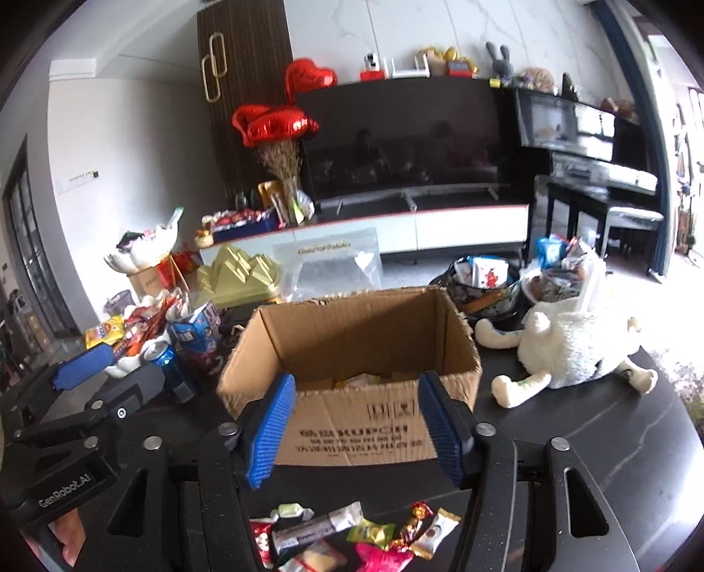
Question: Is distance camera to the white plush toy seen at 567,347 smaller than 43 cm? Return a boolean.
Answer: True

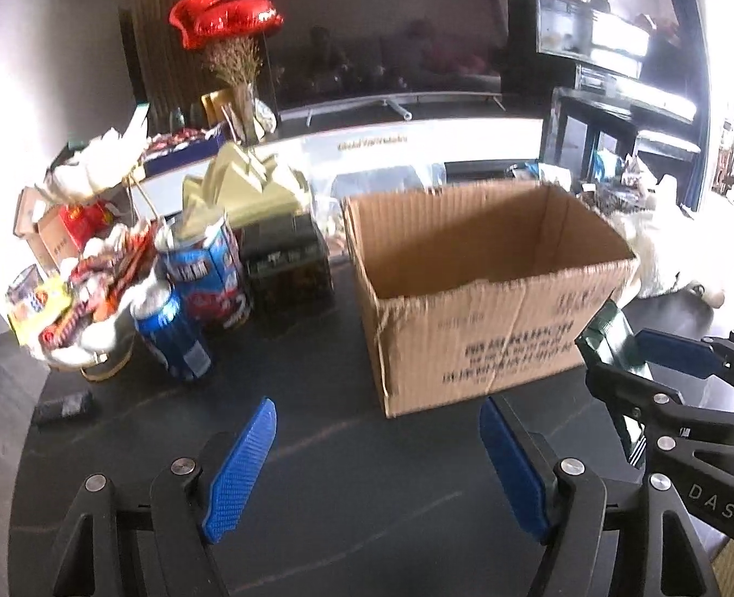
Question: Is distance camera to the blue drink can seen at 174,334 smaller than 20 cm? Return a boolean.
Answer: False

